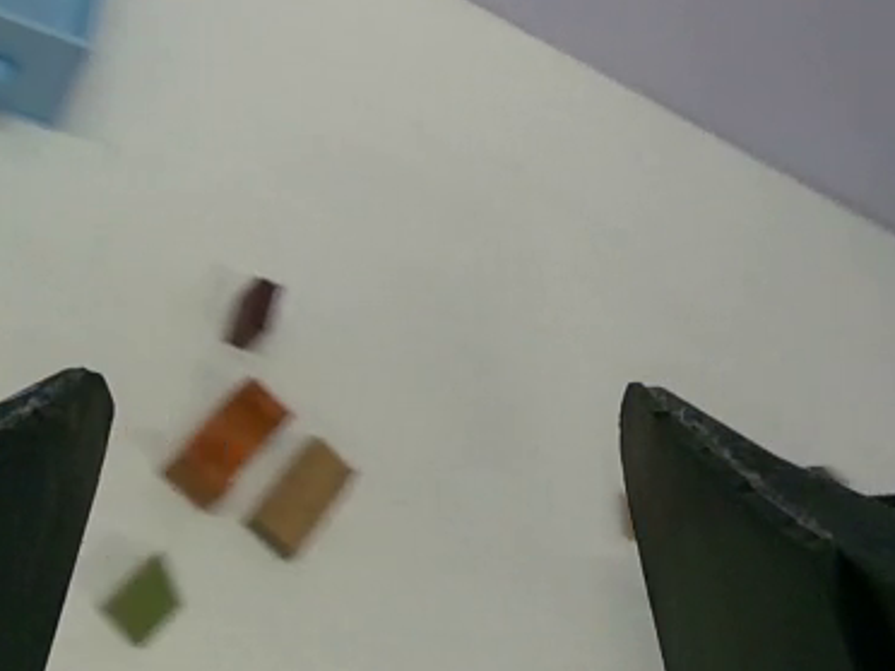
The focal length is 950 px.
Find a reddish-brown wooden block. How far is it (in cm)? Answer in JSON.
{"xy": [249, 417], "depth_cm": 47.5}
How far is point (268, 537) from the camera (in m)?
0.469
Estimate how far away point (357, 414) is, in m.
0.533
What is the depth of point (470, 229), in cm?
64.0
